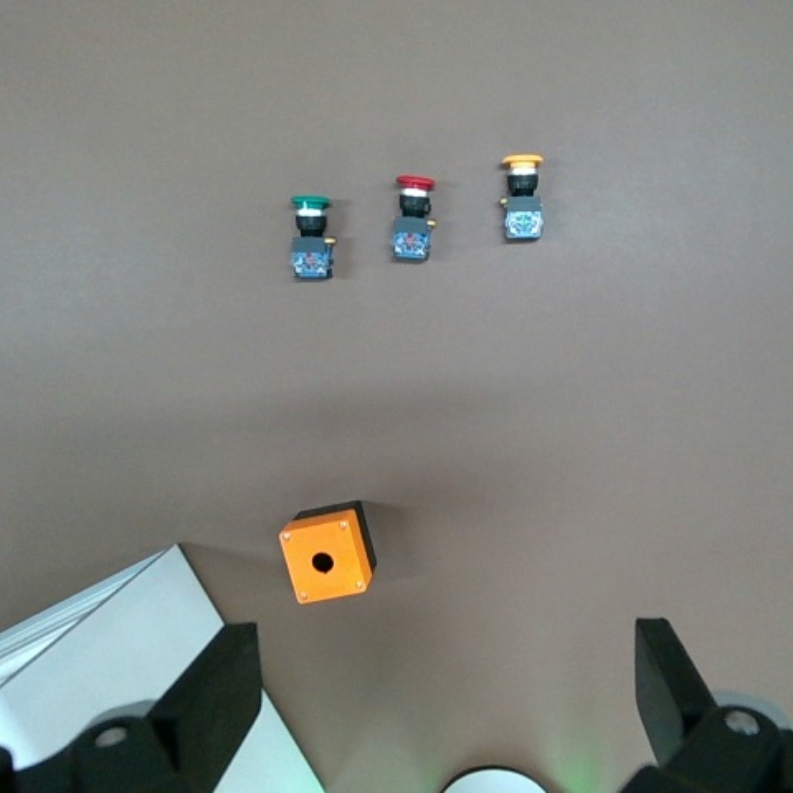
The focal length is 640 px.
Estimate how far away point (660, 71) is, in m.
0.612
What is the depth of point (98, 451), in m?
0.686
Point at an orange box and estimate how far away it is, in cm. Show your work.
Location: (326, 544)
Opposite edges: (317, 509), (339, 597)
Apparent size = √((339 − 317)² + (597 − 509)²) = 91 px
True size ≈ 9.2 cm
Distance = focal length × true size ÷ apparent size = 640 × 9.2 ÷ 91 = 64.7 cm
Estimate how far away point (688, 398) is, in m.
0.668
